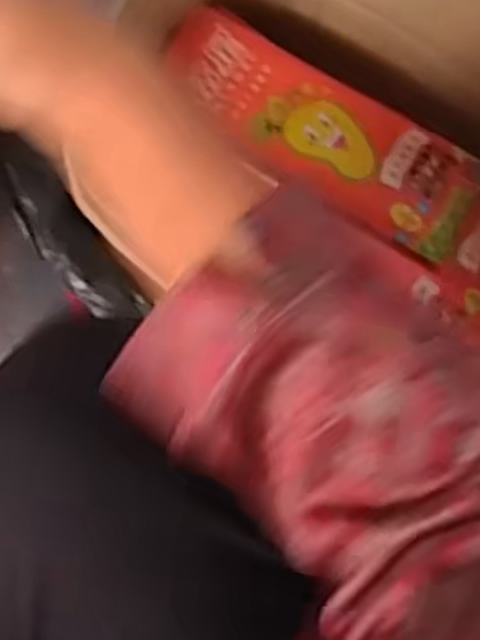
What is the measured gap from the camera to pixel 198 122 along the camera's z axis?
0.850ft

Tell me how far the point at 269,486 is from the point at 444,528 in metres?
0.057

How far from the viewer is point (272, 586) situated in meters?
0.334

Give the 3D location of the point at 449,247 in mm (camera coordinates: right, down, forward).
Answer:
(143, -52, 642)

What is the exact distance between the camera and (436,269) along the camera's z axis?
0.634 m

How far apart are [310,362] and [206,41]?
0.457 meters

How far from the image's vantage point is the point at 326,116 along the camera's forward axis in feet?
2.144

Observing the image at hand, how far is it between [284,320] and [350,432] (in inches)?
1.52

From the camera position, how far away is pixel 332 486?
11.28 inches

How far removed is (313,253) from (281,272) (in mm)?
12

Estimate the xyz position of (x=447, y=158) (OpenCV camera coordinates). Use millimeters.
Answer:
(147, -117, 656)

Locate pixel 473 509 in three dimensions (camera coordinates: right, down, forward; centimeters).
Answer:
(6.2, 5.0, 26.4)

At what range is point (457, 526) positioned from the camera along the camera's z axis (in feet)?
0.864

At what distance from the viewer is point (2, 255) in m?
0.806

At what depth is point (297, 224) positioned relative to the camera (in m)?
0.263

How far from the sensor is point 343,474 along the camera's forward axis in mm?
283
